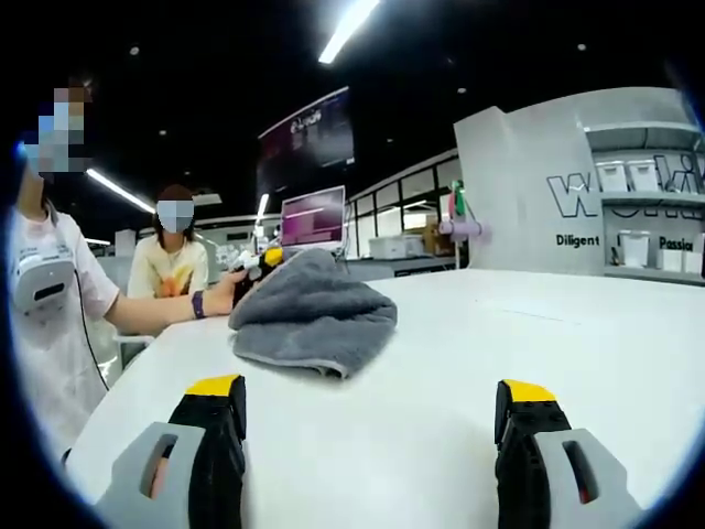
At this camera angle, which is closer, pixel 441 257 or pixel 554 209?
pixel 554 209

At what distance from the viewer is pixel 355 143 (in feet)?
2.392

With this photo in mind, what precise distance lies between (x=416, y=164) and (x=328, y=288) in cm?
457.6

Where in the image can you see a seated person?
[167,277]

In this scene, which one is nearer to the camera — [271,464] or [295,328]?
[271,464]

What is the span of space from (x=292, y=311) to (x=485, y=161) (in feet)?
9.747

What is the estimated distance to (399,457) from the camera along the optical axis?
0.333 feet

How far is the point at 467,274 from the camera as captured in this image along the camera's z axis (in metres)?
0.896

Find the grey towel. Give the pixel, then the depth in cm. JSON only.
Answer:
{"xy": [312, 315], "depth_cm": 28.4}

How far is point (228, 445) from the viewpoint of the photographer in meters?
0.061

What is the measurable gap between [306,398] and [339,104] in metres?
0.951

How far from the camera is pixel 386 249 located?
2.534 meters

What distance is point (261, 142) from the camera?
3.188 ft

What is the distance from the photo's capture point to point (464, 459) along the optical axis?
0.299ft

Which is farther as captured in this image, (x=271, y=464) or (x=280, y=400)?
(x=280, y=400)

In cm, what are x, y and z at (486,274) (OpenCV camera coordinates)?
(48.0, -0.8, 84.6)

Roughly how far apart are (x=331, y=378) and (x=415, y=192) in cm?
467.9

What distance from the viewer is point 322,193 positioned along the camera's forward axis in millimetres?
935

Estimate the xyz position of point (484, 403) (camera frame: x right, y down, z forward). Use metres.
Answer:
(0.087, 0.094, 0.138)
